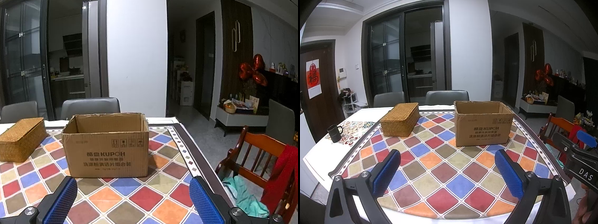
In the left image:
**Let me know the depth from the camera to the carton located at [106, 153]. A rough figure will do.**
About 16 inches.

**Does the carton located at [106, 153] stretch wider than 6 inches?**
Yes.

